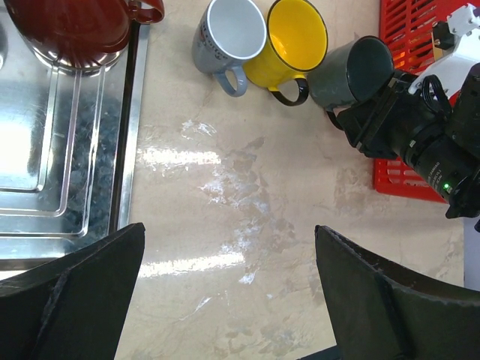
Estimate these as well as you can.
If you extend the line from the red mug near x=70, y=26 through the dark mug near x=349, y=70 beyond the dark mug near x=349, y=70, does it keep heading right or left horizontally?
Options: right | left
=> right
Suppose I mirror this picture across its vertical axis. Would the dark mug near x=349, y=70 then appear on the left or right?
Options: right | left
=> left
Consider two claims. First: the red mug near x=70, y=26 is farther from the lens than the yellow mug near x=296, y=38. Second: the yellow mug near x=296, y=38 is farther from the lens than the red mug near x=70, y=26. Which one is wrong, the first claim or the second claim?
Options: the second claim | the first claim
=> the first claim
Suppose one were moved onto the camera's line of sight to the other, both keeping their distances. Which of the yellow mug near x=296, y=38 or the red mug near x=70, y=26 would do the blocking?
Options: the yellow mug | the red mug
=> the red mug
